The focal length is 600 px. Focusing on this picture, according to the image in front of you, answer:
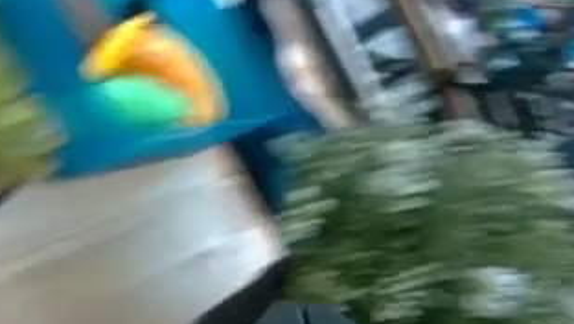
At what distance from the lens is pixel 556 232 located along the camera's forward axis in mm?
259

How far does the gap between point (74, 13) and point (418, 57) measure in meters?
1.67

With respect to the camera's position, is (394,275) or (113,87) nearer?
(394,275)

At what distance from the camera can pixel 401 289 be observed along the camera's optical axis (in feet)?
0.78

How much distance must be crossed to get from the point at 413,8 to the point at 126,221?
1700mm

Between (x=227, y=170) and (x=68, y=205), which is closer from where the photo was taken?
(x=68, y=205)

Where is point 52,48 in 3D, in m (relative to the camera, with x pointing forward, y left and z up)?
(0.290, 0.114, 0.054)

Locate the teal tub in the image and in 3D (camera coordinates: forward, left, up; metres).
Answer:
(131,57), at (0.373, 0.097, 0.064)

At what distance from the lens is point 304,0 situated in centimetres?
82.2

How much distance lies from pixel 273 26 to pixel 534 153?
44.7 cm

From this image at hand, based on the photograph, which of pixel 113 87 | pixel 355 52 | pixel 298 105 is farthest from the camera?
pixel 355 52

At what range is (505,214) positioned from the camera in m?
0.25

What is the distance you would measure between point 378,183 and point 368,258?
0.106 feet

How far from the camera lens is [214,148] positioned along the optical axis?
471mm

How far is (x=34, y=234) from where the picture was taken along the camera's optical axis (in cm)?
28.7

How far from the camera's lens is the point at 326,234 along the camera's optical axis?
0.26 meters

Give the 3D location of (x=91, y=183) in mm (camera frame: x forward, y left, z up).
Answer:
(338, 113, -12)

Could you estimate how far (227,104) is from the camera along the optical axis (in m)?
0.46
